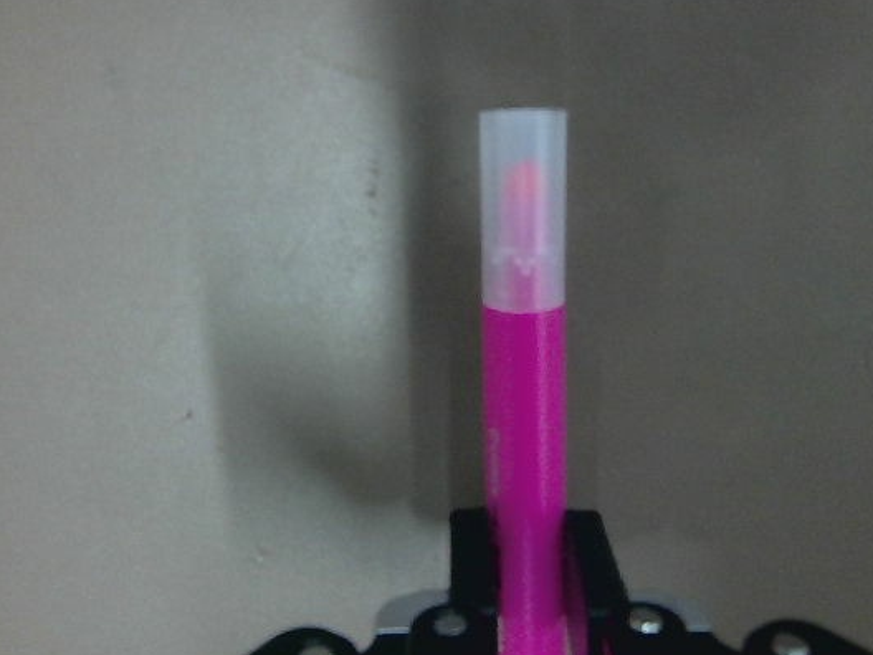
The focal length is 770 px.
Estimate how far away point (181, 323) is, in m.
0.15
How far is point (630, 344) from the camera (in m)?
0.15
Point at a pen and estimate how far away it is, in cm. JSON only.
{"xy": [521, 139], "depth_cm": 13.4}
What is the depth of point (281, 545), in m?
0.16
